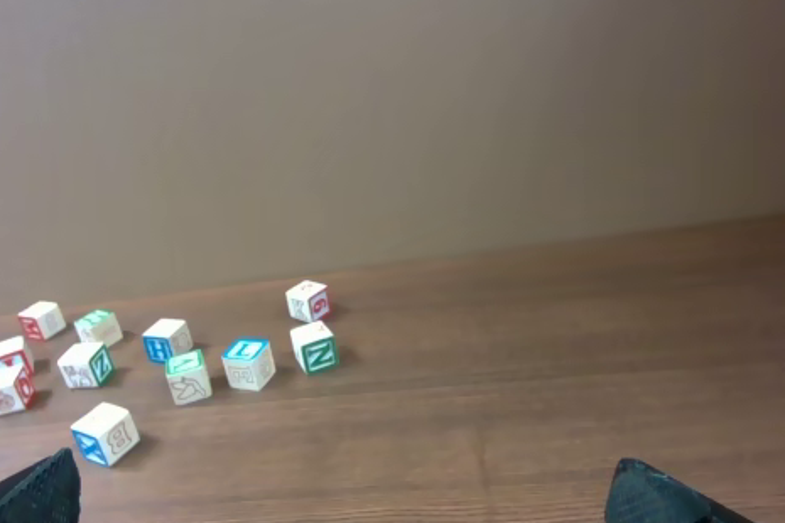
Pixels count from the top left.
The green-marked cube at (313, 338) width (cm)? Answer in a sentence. A grasp on the green-marked cube at (313, 338) requires a jaw opening of about 3.5cm.
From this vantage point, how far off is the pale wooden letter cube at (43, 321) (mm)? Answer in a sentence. The pale wooden letter cube at (43, 321) sits 580mm from the camera.
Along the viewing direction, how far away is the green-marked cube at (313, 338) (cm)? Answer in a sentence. The z-distance from the camera to the green-marked cube at (313, 338) is 45.1cm.
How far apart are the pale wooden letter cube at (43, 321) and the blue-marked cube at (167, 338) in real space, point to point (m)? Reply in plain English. Straight-line distance, the pale wooden letter cube at (43, 321) to the blue-marked cube at (167, 338): 0.185m.
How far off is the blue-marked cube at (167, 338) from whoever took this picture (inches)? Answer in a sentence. The range from the camera to the blue-marked cube at (167, 338) is 19.4in.
